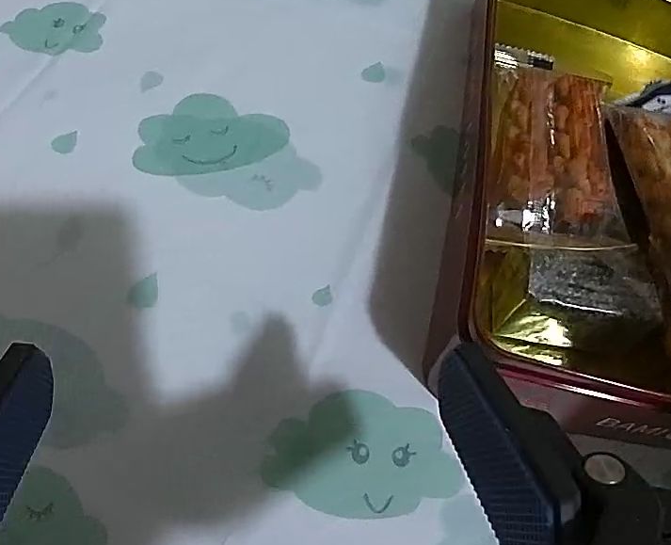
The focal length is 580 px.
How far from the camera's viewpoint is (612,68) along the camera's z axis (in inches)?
11.46

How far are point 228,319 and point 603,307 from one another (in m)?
0.13

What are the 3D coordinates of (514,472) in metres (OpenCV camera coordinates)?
(0.028, 0.031, 0.083)

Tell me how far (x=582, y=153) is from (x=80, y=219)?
19.7 cm

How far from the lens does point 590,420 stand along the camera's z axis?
181mm

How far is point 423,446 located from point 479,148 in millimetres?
103

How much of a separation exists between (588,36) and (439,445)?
24.7cm

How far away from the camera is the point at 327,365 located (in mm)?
202

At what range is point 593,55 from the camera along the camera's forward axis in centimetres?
29.3

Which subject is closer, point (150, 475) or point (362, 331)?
point (150, 475)

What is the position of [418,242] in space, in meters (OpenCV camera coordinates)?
(0.033, -0.011, 0.229)

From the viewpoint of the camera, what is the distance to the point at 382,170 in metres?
0.24

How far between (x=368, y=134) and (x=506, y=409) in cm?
18.0

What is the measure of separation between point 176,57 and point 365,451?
0.653 feet

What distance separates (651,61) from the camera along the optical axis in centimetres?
29.8

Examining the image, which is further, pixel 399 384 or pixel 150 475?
pixel 399 384

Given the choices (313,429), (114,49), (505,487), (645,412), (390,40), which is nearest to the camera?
(505,487)

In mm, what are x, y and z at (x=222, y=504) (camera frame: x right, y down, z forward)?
(-34, 77, 177)

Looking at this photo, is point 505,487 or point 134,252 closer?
point 505,487

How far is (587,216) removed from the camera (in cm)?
19.2

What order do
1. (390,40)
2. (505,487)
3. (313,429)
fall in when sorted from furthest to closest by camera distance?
(390,40) → (313,429) → (505,487)

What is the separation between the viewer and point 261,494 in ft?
0.59

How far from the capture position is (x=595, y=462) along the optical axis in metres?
0.08
